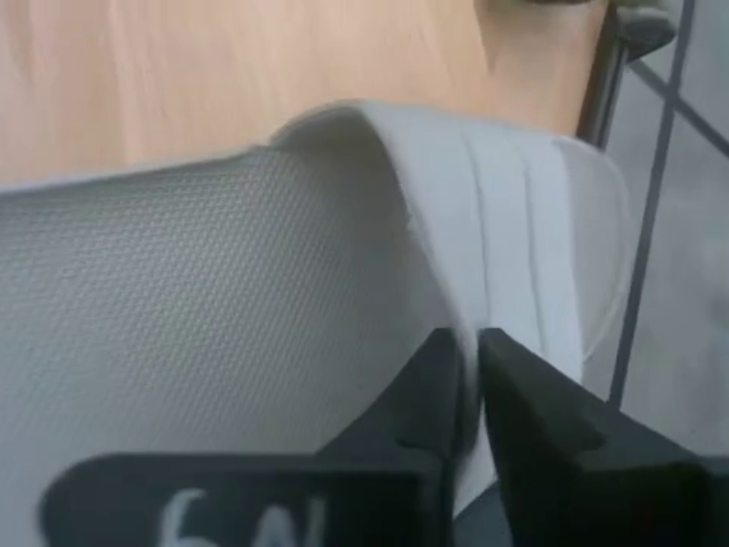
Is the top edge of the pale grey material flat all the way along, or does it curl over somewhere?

It curls over towards the right.

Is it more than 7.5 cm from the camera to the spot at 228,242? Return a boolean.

True

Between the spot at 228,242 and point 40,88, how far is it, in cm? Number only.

5.8

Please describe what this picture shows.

A black gripper with white markings holds the edge of a pale grey textured material over a light wooden surface, with grey floor tiles at the right.

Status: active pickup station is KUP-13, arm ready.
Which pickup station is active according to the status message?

The active pickup station is KUP-13.

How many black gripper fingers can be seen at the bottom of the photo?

Two black gripper fingers can be seen.

